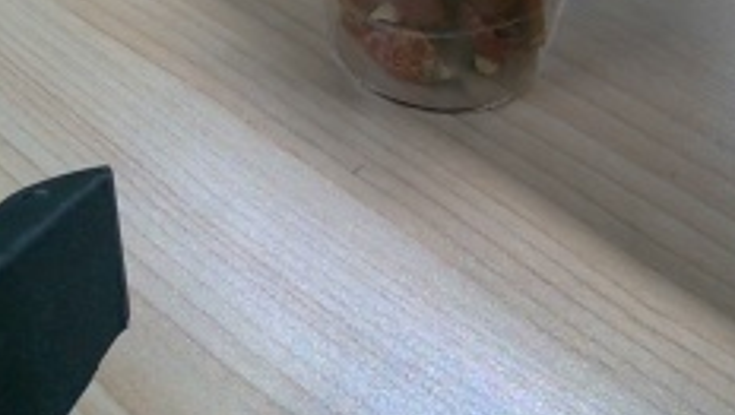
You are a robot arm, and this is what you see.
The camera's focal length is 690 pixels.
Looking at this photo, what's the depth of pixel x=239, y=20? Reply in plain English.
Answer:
0.203 metres from the camera.
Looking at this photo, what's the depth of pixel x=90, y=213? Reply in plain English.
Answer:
0.084 metres from the camera.
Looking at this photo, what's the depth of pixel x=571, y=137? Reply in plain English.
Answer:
0.182 metres from the camera.
